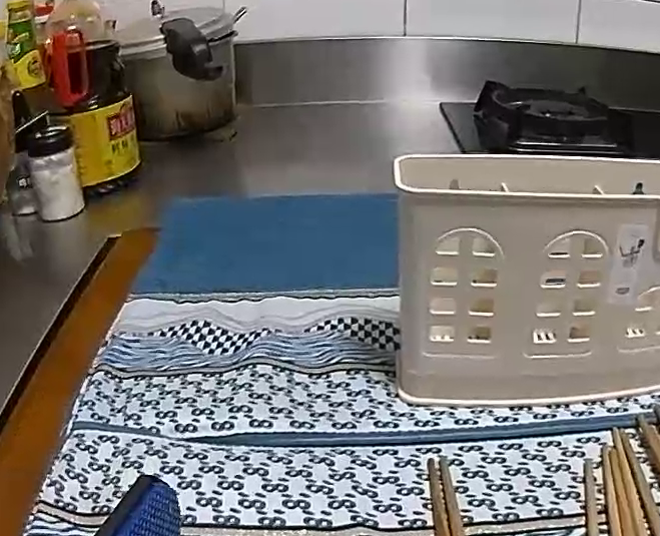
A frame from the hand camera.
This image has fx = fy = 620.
Tell me how far into the scene the surface at (36, 202) sits, measured from the camera.
(1) 72 centimeters
(2) 41 centimeters
1
Report the depth difference of the surface at (243, 141) with respect to the surface at (162, 463).
(1) 58 centimeters
(2) 13 centimeters
(3) 28 centimeters
1
Let me know whether the surface at (404, 425) is farther from the camera than 20 centimeters.
(1) No
(2) Yes
2
Order the surface at (283, 146) and the surface at (574, 88) by distance to the camera: which is closest?
(1) the surface at (574, 88)
(2) the surface at (283, 146)
2
What's the camera's distance to the surface at (182, 484)?
(1) 23 centimeters
(2) 33 centimeters
2
How much distance lies between the surface at (243, 141) and the surface at (283, 146), point to point?
(1) 4 centimeters
(2) 7 centimeters
2
